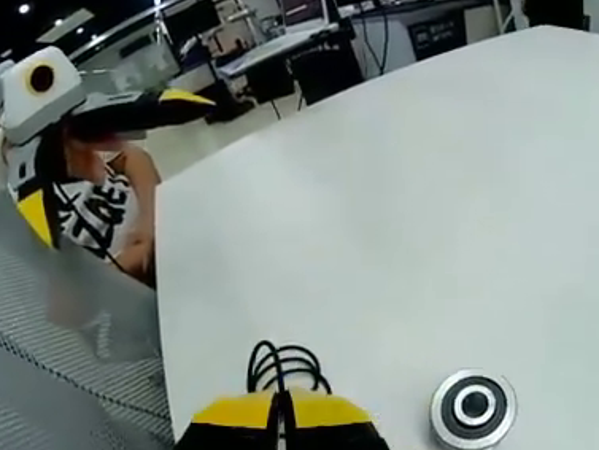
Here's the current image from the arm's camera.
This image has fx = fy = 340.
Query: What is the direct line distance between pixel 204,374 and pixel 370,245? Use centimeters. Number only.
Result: 15.4
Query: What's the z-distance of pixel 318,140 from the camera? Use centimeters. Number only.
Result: 45.1
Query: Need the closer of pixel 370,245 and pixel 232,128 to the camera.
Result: pixel 370,245
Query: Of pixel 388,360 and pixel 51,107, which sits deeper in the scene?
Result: pixel 51,107
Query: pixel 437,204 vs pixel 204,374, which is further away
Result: pixel 437,204
